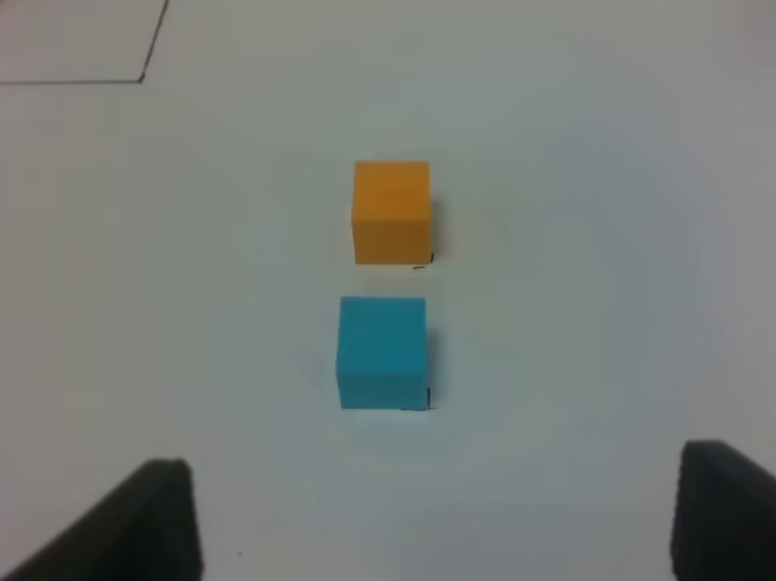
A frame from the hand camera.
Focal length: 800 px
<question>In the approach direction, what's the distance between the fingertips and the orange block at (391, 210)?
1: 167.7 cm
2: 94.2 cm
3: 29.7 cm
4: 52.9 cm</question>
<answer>3</answer>
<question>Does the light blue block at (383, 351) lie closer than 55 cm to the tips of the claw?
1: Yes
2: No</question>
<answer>1</answer>
